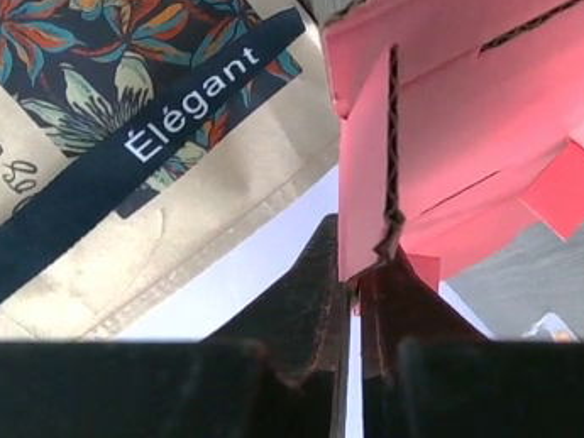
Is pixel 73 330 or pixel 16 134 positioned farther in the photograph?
pixel 73 330

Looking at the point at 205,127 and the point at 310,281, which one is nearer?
the point at 310,281

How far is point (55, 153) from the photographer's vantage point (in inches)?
14.08

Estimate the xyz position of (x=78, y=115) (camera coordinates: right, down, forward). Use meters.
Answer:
(-0.110, -0.054, 0.355)

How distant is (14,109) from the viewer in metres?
0.35

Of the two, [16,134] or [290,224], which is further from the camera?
[290,224]

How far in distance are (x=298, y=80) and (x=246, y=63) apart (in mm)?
39

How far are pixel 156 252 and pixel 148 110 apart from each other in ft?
0.28

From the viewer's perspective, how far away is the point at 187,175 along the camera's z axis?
0.38 meters

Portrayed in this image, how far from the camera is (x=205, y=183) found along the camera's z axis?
38.8cm

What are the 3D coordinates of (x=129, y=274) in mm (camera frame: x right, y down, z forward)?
(-91, 31, 394)

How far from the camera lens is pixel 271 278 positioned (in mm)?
790

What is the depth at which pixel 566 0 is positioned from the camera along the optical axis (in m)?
0.10

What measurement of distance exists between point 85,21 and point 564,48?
28.6cm

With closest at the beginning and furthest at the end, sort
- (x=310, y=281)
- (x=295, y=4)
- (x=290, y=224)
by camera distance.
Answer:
(x=310, y=281) < (x=295, y=4) < (x=290, y=224)

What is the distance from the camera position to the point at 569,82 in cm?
13.7

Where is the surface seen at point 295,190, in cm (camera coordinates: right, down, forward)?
(0.3, -1.7, 39.4)

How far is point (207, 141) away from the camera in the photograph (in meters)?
0.38

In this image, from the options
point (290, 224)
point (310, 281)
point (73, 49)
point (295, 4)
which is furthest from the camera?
point (290, 224)

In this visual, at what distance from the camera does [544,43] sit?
108mm

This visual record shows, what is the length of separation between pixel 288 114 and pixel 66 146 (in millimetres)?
121

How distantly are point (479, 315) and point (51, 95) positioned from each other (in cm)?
47.4

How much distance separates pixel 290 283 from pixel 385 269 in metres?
0.02
